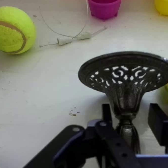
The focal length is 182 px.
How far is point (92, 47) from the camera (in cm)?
28.2
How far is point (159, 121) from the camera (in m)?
0.14
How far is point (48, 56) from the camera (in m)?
0.27
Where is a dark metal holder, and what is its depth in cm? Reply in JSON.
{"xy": [126, 99], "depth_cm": 16.0}
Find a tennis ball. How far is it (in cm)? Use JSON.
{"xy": [9, 30], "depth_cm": 23.3}
